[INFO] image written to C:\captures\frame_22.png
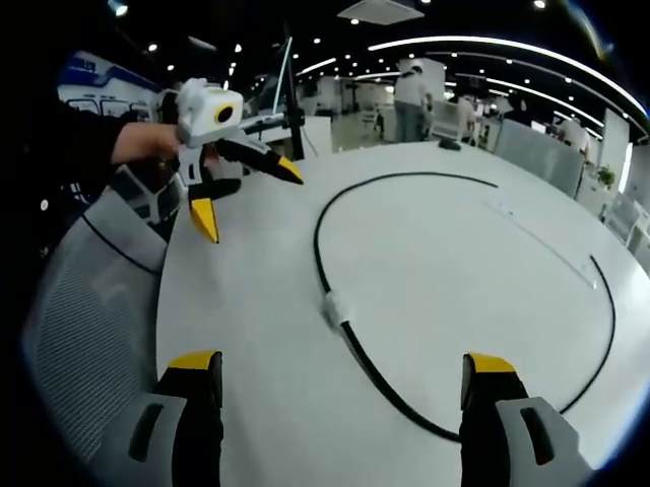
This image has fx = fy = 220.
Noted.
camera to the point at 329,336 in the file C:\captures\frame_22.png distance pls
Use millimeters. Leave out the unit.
183
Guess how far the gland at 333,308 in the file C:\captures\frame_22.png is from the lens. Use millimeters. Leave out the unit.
185
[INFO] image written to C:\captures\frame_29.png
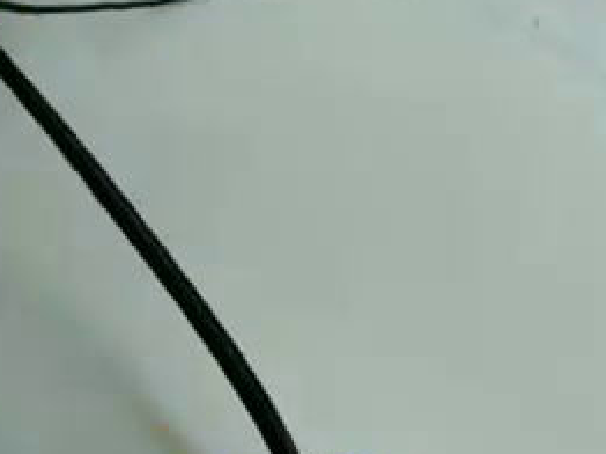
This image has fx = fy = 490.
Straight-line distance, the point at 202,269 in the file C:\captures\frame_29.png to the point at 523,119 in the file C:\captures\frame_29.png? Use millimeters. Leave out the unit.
249
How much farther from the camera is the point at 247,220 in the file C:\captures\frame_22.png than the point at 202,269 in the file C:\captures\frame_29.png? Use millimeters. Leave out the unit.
145
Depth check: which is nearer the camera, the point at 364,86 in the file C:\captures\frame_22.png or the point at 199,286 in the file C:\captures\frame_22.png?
point at 199,286 in the file C:\captures\frame_22.png
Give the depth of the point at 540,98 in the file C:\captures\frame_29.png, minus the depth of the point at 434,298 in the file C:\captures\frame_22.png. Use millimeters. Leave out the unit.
143
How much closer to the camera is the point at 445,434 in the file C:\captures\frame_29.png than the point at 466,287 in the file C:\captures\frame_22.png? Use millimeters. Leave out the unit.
43
